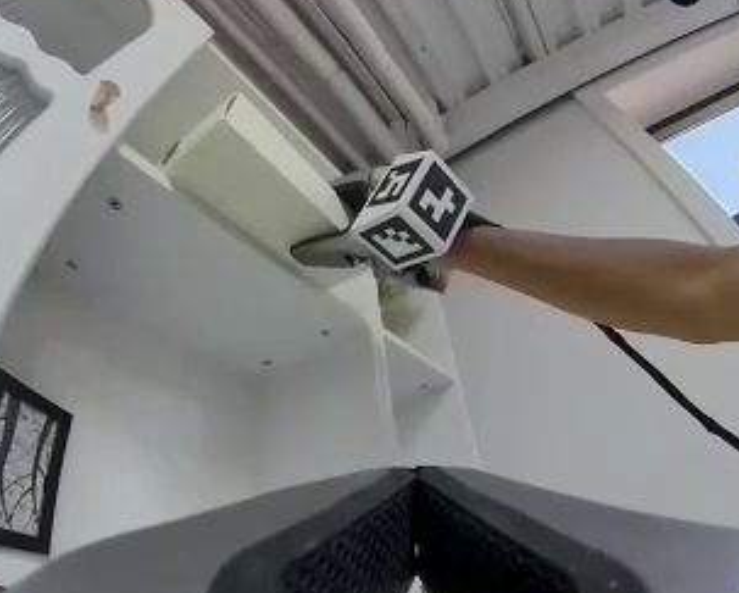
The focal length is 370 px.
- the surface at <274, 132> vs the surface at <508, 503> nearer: surface at <508, 503>
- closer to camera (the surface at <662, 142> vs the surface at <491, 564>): surface at <491, 564>
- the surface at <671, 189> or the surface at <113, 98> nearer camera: surface at <113, 98>
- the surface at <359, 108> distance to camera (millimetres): 1245
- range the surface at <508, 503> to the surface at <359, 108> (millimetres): 1378
